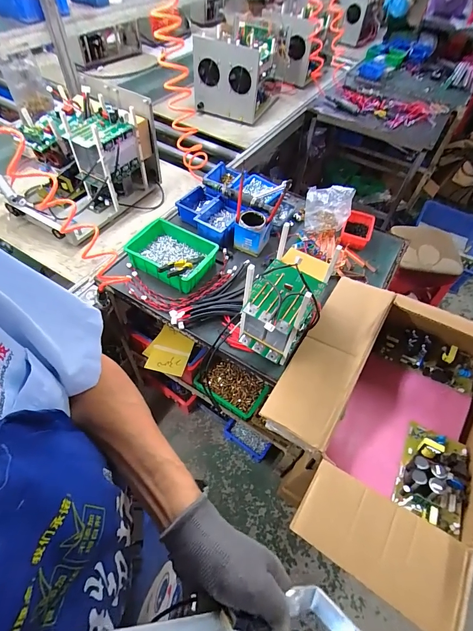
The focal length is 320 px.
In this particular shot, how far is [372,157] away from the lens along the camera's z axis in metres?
2.025

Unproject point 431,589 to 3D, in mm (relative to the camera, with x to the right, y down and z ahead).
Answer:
(326, 458, 537)

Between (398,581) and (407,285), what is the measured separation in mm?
1234

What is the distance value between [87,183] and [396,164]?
181.3cm

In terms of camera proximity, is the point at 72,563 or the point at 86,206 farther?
the point at 86,206

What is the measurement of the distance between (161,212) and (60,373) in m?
0.965

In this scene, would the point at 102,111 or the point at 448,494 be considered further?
the point at 102,111

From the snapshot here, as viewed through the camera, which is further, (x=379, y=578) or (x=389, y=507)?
(x=389, y=507)

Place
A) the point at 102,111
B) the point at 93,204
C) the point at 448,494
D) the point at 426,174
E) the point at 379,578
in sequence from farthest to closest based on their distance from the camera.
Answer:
the point at 426,174
the point at 93,204
the point at 102,111
the point at 448,494
the point at 379,578

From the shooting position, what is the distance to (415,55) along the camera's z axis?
194.2cm

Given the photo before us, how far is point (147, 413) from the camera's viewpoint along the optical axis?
0.361 meters

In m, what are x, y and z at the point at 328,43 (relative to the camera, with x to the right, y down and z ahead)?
(0.462, -1.369, 1.617)

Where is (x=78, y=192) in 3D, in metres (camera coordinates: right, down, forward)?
(-0.561, -0.435, 1.138)

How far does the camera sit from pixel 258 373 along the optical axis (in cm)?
83.3

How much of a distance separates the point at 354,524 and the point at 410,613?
0.453 feet

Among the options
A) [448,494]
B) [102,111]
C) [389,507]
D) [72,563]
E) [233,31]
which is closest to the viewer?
[72,563]

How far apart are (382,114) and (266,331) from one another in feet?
4.782

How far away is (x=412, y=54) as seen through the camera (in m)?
1.943

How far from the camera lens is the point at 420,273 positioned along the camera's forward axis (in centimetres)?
144.9

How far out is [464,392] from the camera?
0.846 metres

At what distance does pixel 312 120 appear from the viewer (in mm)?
1758

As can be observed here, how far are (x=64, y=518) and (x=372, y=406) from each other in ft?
2.651

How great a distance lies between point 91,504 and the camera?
0.889 ft
